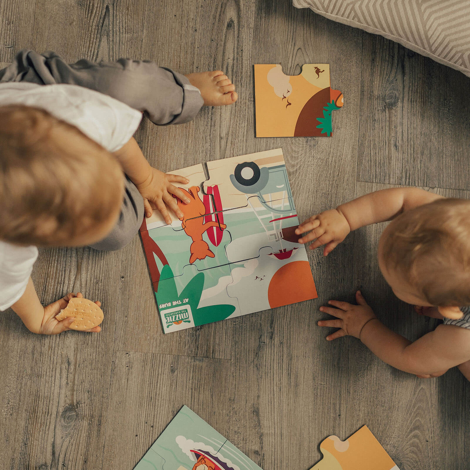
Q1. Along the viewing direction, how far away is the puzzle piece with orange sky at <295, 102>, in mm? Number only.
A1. 846

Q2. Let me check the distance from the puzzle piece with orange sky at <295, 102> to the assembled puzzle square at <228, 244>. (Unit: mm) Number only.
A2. 265

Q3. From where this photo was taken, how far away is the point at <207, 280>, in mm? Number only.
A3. 833

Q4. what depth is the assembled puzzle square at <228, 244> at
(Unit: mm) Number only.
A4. 836

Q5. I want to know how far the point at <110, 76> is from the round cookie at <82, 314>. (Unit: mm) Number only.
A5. 379

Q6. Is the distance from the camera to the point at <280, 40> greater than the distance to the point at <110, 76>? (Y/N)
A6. Y.

